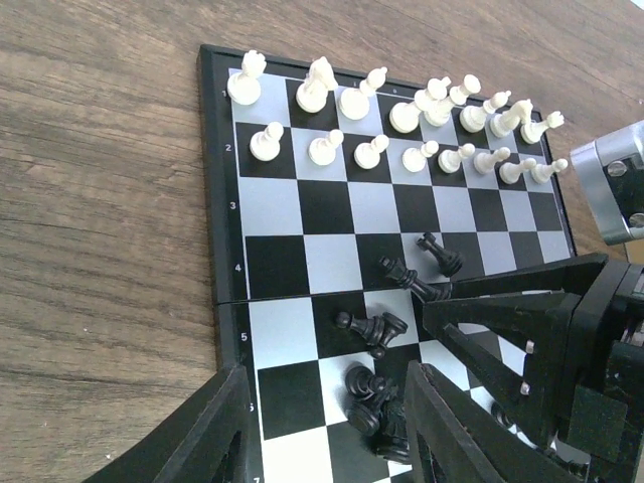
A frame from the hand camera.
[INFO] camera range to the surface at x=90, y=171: 19.0 centimetres.
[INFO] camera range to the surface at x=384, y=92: 26.1 centimetres.
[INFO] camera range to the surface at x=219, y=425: 7.1 centimetres.
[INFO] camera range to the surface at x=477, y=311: 18.4 centimetres.
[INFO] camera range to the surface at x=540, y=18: 40.6 centimetres.
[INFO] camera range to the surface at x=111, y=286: 18.2 centimetres.
